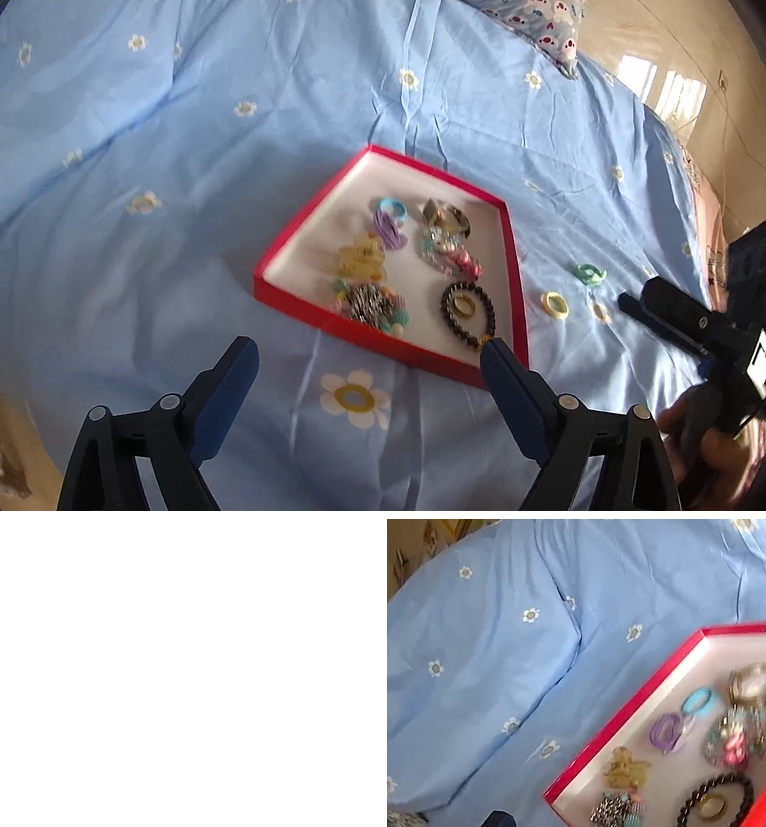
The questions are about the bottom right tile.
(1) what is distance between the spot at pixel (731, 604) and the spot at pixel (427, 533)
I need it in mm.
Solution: 2112 mm
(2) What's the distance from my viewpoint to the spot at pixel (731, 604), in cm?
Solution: 49.6 cm
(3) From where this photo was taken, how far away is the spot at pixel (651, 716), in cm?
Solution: 36.7 cm
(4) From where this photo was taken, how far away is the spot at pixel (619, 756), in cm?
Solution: 29.1 cm
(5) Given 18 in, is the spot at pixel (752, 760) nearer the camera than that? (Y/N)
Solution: Y
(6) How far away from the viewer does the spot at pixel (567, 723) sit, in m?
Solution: 0.585 m
